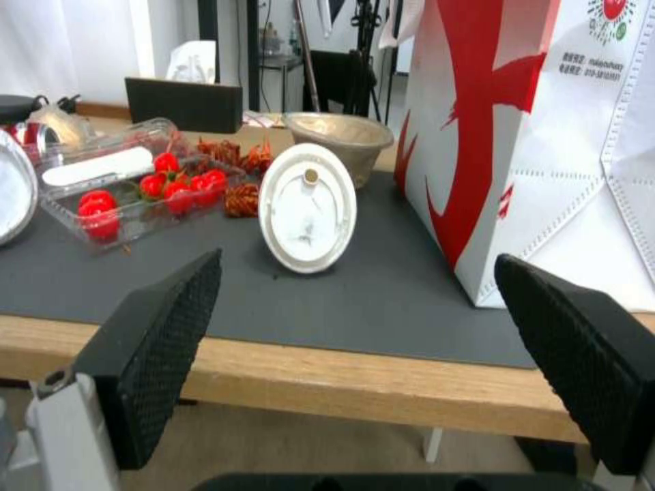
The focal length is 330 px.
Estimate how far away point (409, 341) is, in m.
0.253
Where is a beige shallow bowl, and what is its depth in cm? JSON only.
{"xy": [339, 142], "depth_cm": 43.5}
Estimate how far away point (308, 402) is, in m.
0.222
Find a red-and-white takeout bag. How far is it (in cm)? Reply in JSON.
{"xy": [540, 136], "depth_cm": 25.0}
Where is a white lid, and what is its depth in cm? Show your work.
Location: (308, 207)
Edge pixels: (258, 208), (357, 208)
Apparent size = 357 - 258 = 99 px
True size: about 9.1 cm
Distance from the camera = focal length * true size / apparent size = 330 * 9.1 / 99 = 30.3 cm
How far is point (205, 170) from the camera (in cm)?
48.3
